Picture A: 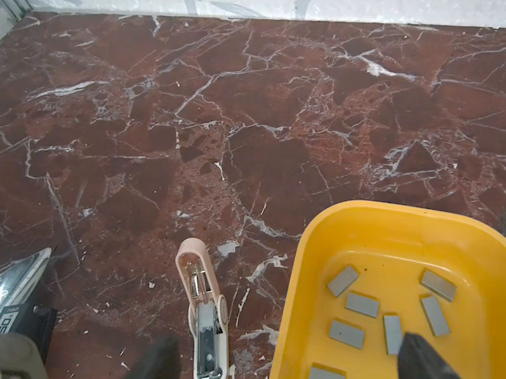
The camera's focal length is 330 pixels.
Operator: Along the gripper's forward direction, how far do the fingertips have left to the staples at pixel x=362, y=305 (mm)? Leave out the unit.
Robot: 136
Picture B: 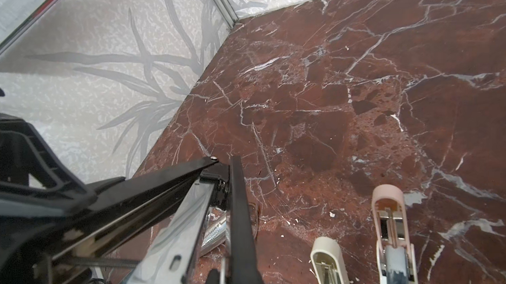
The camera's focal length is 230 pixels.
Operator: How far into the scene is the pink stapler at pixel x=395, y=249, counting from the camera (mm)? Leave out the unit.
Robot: 200
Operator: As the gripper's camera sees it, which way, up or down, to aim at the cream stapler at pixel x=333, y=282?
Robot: down
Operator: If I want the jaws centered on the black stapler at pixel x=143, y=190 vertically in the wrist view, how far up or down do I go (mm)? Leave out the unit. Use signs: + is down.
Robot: -15
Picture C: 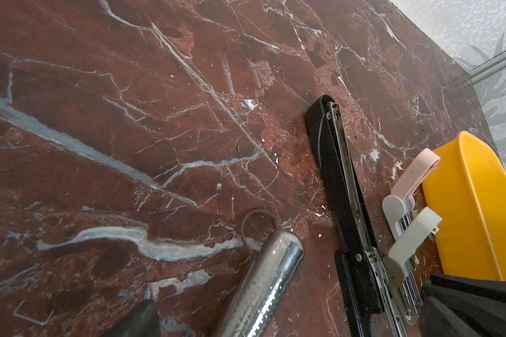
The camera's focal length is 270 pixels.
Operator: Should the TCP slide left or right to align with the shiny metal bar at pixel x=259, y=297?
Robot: left
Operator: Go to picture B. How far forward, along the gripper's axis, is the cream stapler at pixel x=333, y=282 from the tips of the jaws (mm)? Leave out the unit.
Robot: 68
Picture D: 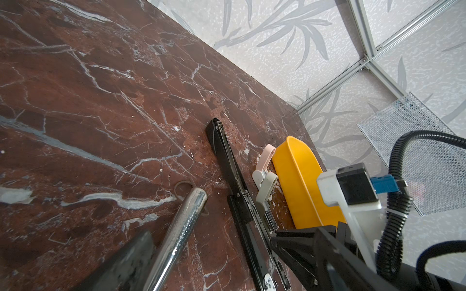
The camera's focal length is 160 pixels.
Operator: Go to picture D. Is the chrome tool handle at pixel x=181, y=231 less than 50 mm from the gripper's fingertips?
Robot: no
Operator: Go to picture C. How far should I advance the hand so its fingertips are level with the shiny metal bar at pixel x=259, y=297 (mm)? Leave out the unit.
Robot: 42
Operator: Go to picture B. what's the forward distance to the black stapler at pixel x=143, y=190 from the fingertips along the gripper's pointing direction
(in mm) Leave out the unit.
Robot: 38
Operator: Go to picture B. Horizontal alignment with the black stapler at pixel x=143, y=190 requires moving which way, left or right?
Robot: left
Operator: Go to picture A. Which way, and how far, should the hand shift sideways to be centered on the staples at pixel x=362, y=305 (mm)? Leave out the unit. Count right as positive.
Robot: 67
